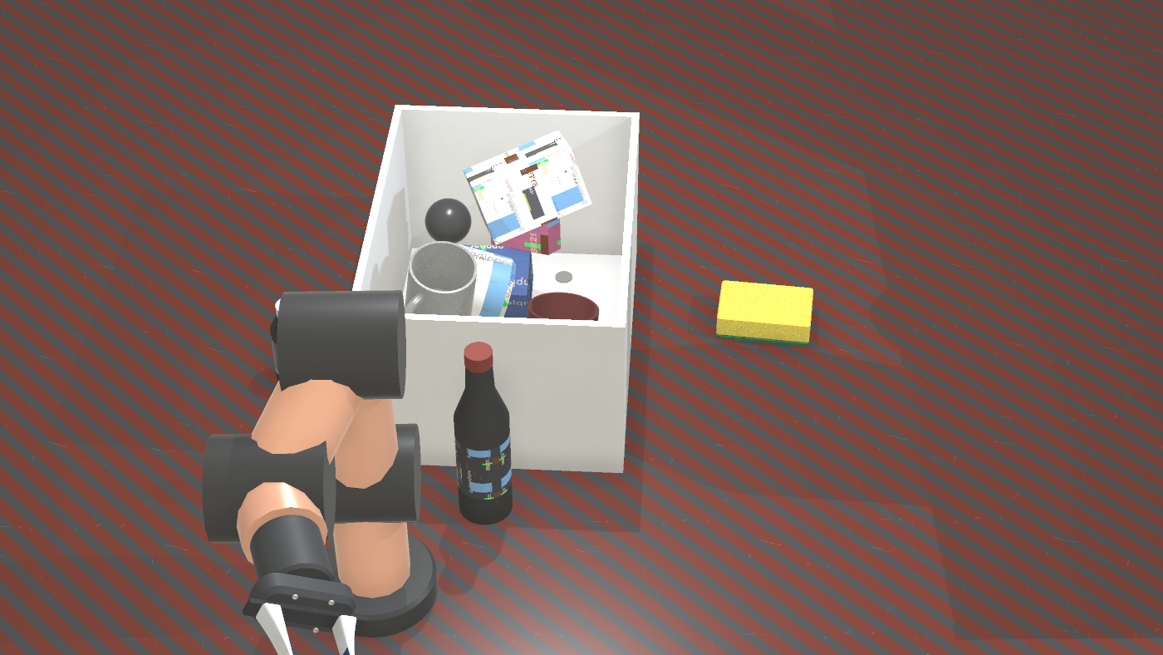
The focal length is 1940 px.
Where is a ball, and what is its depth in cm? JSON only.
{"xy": [448, 220], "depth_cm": 234.8}
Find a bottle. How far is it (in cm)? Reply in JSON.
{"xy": [483, 442], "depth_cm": 206.7}
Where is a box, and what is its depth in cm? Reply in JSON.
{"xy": [527, 187], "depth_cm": 223.9}
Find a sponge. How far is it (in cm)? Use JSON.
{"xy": [764, 313], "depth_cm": 236.7}
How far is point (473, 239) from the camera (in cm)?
250.2
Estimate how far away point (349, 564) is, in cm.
200.0
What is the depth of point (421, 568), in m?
2.056
